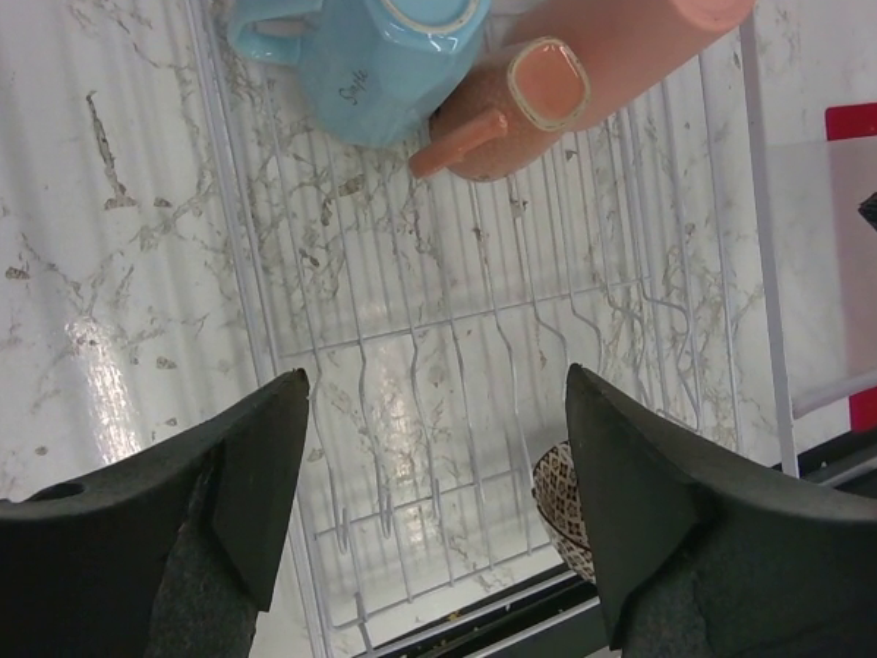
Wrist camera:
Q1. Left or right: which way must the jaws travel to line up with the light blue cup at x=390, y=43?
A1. Left

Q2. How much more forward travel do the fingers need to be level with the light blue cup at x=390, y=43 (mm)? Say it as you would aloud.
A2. One hundred fifty-one millimetres

